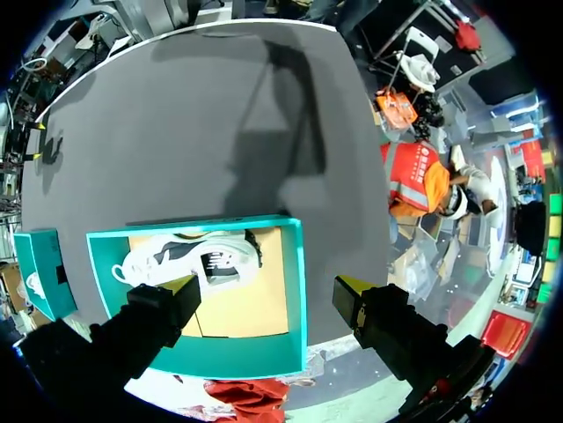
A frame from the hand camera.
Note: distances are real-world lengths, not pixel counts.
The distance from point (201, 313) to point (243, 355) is 13.5 centimetres.
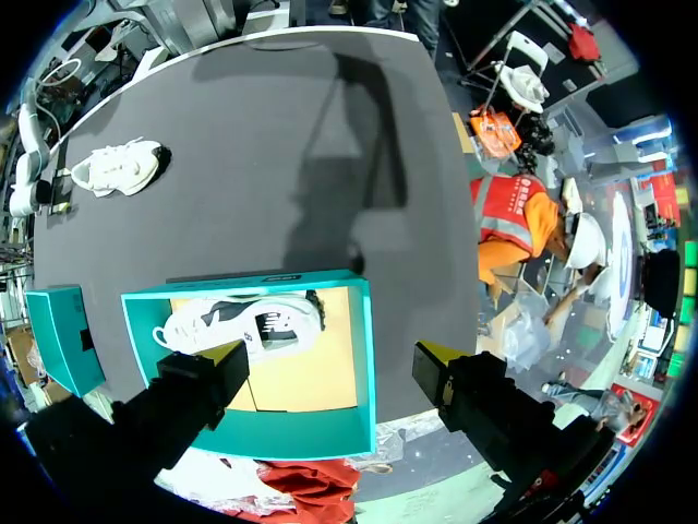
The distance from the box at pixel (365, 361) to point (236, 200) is 34.4 centimetres.
